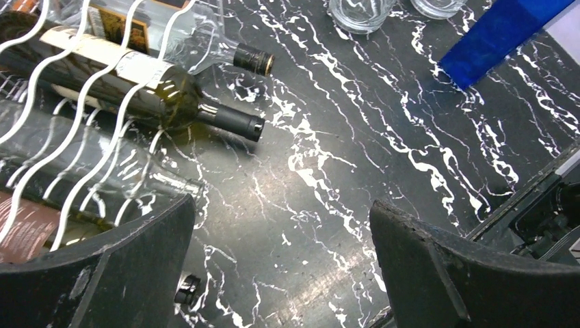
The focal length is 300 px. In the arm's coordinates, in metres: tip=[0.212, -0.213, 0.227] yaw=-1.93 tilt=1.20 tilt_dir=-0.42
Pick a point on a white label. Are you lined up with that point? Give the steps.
White label: pixel (69, 93)
Where the gripper would land if lowered vertically: (254, 237)
Offset right in the image ≈ -0.208 m
Offset up in the image ≈ 0.143 m
Image right, in the arm's axes = (cos(yaw), sin(yaw)) = (cos(-1.93), sin(-1.93)) = (-0.352, -0.936)
Image up, in the arm's axes = (-sin(yaw), cos(yaw)) = (0.936, -0.352)
Move = offset right × image right + offset up × image up = -0.208 × (-0.352, -0.936) + 0.143 × (0.936, -0.352) = (0.207, 0.144) m
Target = tip + move = (0.212, -0.213) + (0.207, 0.144) = (0.419, -0.069) m
Distance to move = √(0.207² + 0.144²) = 0.252 m
Lined up (within 0.02 m)? 0.252 ≥ 0.02, so no
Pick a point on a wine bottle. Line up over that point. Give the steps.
Wine bottle: pixel (29, 240)
Where the gripper would land if lowered vertically: (254, 237)
Offset right in the image ≈ -0.192 m
Offset up in the image ≈ -0.013 m
Image right, in the arm's axes = (cos(yaw), sin(yaw)) = (cos(-1.93), sin(-1.93)) = (-0.352, -0.936)
Image up, in the arm's axes = (-sin(yaw), cos(yaw)) = (0.936, -0.352)
Move = offset right × image right + offset up × image up = -0.192 × (-0.352, -0.936) + (-0.013) × (0.936, -0.352) = (0.055, 0.184) m
Target = tip + move = (0.212, -0.213) + (0.055, 0.184) = (0.267, -0.029) m
Distance to move = √(0.055² + 0.184²) = 0.192 m
Already lined up (within 0.02 m)? 0.192 ≥ 0.02, so no
